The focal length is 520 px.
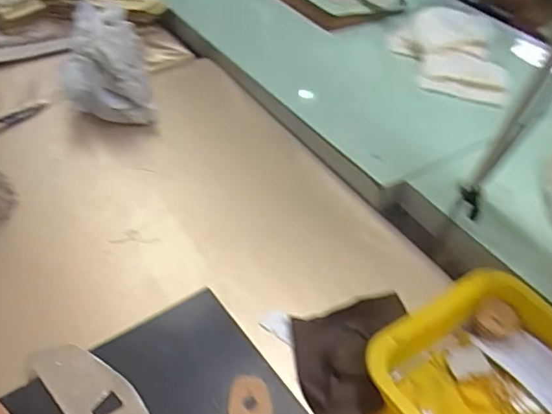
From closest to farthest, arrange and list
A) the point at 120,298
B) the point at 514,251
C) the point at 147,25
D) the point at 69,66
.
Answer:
the point at 120,298
the point at 514,251
the point at 69,66
the point at 147,25

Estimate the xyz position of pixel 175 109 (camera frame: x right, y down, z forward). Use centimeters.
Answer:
(-14.1, -13.7, 72.4)

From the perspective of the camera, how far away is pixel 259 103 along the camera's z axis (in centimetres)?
73.0

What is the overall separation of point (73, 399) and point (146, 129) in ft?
1.21

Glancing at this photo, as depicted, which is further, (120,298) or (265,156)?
(265,156)

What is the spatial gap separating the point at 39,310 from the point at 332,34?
610mm

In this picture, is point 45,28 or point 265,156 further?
point 45,28

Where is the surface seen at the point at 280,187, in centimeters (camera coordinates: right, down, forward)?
(0.5, -2.5, 68.5)

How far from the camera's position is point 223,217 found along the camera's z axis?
2.180 ft

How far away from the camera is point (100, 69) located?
2.077 ft

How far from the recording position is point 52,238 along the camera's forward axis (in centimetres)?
54.8

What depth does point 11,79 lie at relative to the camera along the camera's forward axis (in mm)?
707

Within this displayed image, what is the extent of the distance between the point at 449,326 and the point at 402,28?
0.56 m

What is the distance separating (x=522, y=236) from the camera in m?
0.56

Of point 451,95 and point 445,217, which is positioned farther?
point 451,95

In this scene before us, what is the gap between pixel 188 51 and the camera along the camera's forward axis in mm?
802

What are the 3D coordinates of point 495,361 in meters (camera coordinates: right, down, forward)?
(0.200, 0.141, 0.486)

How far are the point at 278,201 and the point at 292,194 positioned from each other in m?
0.02

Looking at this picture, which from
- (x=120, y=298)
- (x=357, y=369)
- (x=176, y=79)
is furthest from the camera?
(x=176, y=79)

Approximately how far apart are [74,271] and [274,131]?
0.33 m

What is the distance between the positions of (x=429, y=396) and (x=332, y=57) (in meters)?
0.59

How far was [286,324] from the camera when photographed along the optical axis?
494 mm
